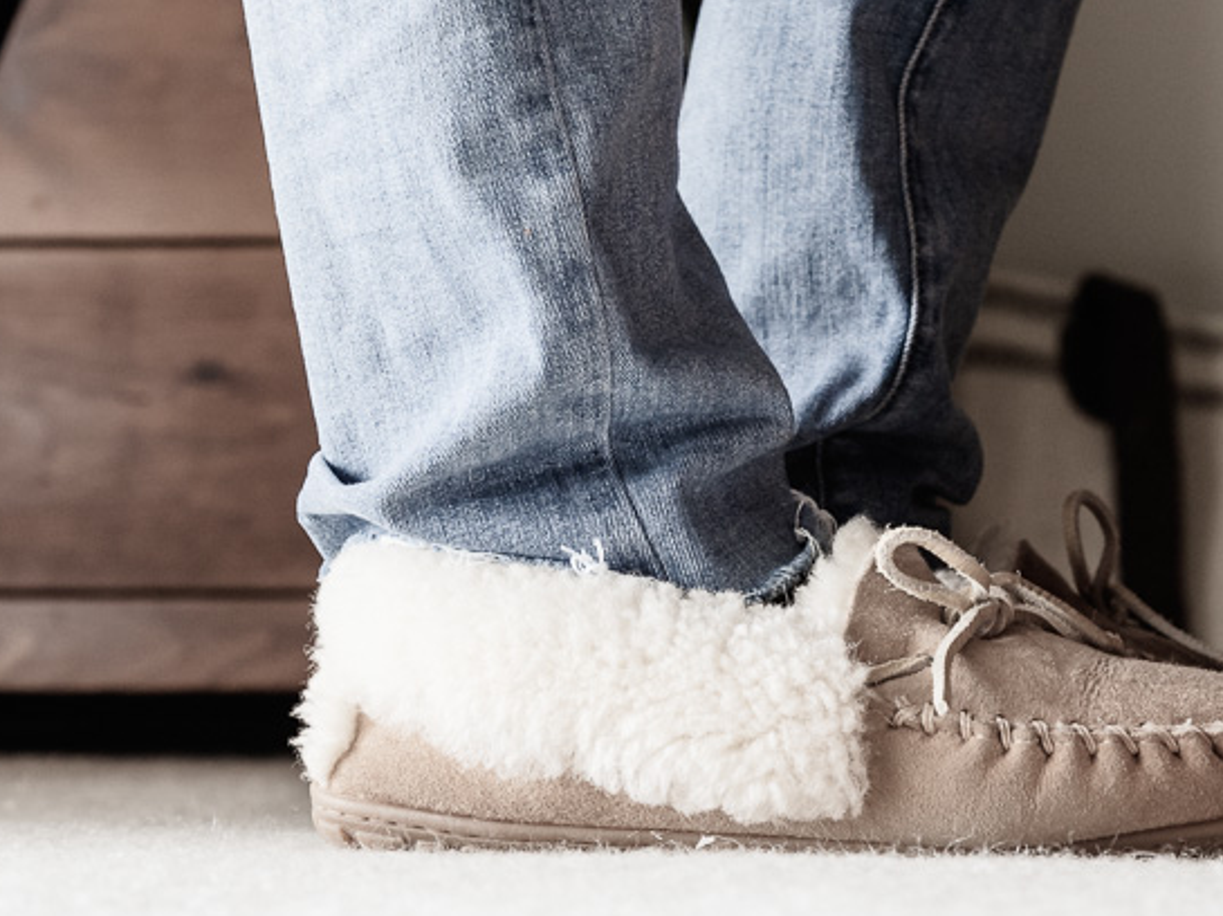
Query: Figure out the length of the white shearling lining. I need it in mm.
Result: 135 mm
